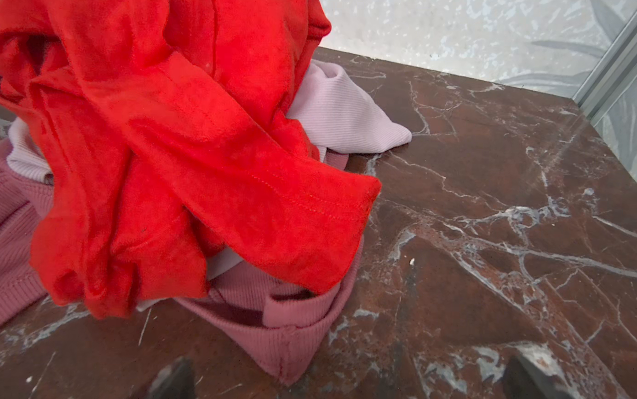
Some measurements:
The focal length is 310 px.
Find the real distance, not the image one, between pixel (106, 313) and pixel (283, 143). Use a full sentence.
The segment joining pixel (106, 313) and pixel (283, 143) has a length of 10.6 cm.
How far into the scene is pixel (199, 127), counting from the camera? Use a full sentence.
In this image, the depth of pixel (199, 127) is roughly 13.9 cm.
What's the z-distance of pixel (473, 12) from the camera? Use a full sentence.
The camera depth at pixel (473, 12) is 37.1 cm.
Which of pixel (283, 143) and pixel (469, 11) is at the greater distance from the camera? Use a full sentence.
Between pixel (469, 11) and pixel (283, 143), the one that lies farther from the camera is pixel (469, 11).
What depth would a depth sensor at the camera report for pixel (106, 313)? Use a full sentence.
Pixel (106, 313) is at a depth of 14.3 cm.
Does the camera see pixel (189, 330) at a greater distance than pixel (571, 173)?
nope
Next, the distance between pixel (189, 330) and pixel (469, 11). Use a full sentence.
The distance separating pixel (189, 330) and pixel (469, 11) is roughly 43.3 cm.
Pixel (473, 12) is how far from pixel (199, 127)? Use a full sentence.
As the crow flies, pixel (199, 127) to pixel (473, 12) is 39.0 cm.
